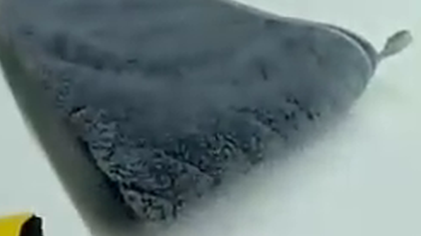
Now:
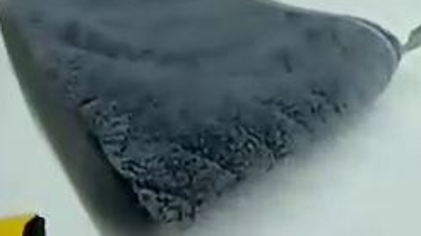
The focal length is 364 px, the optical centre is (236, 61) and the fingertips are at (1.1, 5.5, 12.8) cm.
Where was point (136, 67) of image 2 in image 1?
[122, 78]
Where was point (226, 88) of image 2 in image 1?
[206, 96]
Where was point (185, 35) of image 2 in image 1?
[168, 44]
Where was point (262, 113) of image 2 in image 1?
[238, 121]
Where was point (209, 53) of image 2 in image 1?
[191, 63]
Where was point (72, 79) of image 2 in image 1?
[63, 89]
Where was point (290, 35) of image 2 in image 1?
[268, 43]
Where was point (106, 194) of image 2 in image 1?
[96, 195]
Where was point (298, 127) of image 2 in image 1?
[273, 134]
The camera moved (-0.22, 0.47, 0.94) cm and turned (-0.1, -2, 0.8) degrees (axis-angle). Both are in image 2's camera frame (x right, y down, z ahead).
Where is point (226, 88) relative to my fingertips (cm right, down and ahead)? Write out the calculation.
Match in image 1: (206, 96)
Lens distortion: small
Without the rotation = (206, 96) rotated by (0.1, 2, -0.8) degrees = (219, 96)
Parallax in y = 96 - 88 = 8 px, too small to triangulate
Depth by eye ≈ 14.6 cm
Right of the camera = (x - centre x) * depth / focal length = (226 - 236) * 14.6 / 364 = -0.4 cm
Down from the camera = (y - centre y) * depth / focal length = (88 - 61) * 14.6 / 364 = 1.1 cm
Offset = (right, down, depth) - fingertips = (-0.4, 1.1, 14.6) - (1.1, 5.5, 12.8) = (-1.5, -4.4, 1.8) cm
Between the fingers? no
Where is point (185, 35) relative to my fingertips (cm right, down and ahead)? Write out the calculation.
Match in image 1: (168, 44)
Lens distortion: small
Without the rotation = (168, 44) rotated by (0.1, 2, -0.8) degrees = (181, 44)
Parallax in y = 44 - 35 = 9 px, too small to triangulate
Depth by eye ≈ 19.7 cm
Right of the camera = (x - centre x) * depth / focal length = (185 - 236) * 19.7 / 364 = -2.8 cm
Down from the camera = (y - centre y) * depth / focal length = (35 - 61) * 19.7 / 364 = -1.4 cm
Offset = (right, down, depth) - fingertips = (-2.8, -1.4, 19.7) - (1.1, 5.5, 12.8) = (-3.9, -6.9, 6.9) cm
Between the fingers? no
